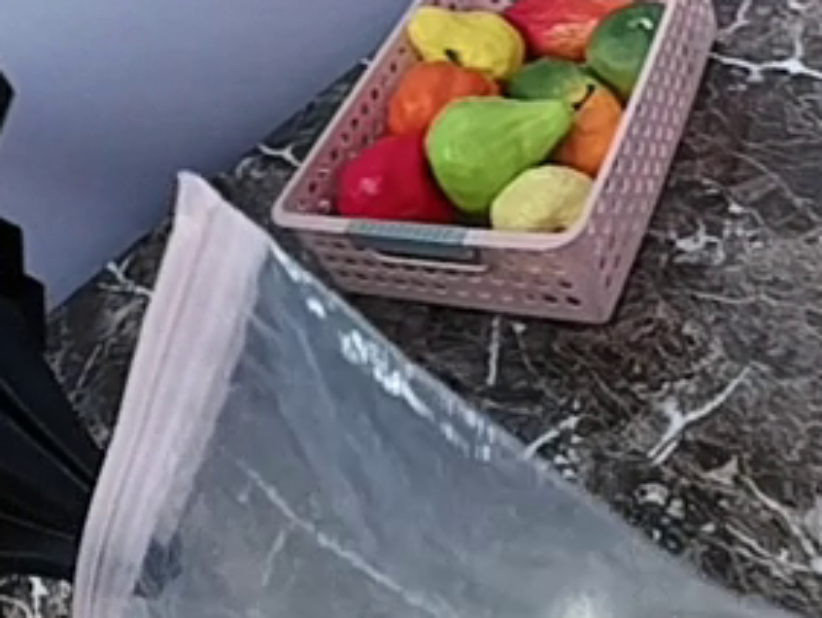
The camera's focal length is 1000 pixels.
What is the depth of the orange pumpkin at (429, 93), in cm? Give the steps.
True size: about 6.3 cm
Edge pixels: (389, 114), (475, 70)
Apparent size = sqrt((475 - 389)^2 + (114 - 70)^2) = 97 px
Depth = focal length * true size / apparent size = 1000 * 6.3 / 97 = 64.9 cm
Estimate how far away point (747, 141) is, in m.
0.571
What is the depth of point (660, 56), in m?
0.559
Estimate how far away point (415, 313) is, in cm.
61.1
